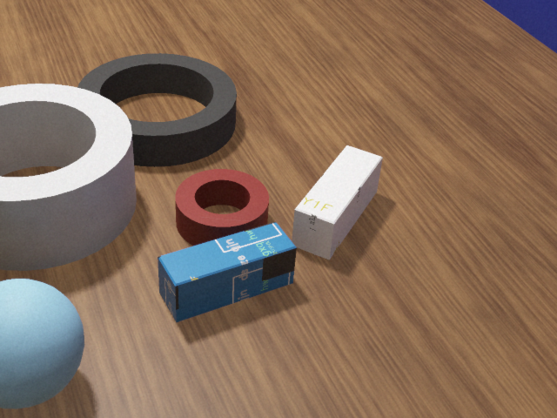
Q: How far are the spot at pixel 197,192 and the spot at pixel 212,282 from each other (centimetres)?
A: 7.9 centimeters
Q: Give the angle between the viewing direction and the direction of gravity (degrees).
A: 51°
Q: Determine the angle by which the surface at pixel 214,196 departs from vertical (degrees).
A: 0°
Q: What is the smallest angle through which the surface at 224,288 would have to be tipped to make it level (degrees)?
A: 90°
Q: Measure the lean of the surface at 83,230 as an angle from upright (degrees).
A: 0°
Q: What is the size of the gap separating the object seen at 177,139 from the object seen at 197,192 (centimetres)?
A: 3.6 centimeters
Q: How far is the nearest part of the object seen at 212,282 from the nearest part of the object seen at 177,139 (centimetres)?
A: 10.3 centimeters
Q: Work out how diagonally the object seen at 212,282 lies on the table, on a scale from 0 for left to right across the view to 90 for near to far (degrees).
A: 28°
